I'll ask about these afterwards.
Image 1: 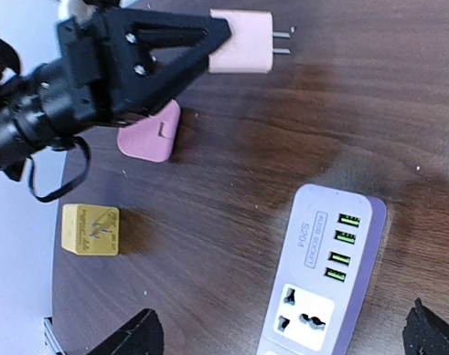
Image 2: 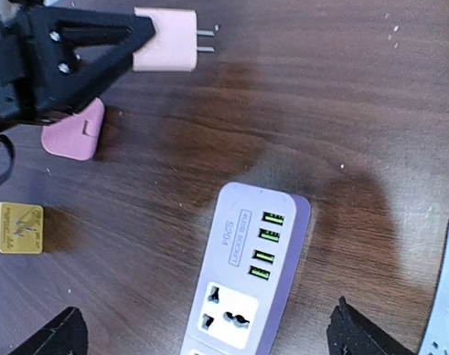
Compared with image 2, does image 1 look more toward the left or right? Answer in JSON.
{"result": "left"}
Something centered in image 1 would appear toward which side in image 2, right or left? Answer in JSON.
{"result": "left"}
